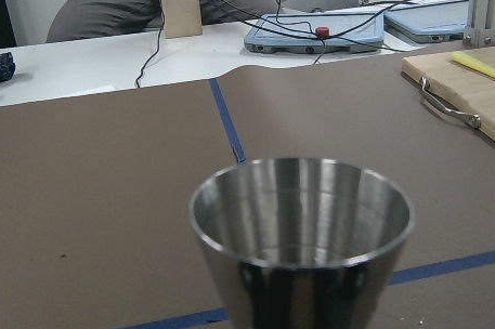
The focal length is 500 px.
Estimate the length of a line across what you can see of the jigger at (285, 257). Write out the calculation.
Real size ≈ 6.9 cm
Opposite edges: (205, 257), (396, 257)
Size in pixels = 396 - 205 = 191 px
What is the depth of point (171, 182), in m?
0.438
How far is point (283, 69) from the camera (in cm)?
67.5
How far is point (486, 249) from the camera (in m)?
0.334
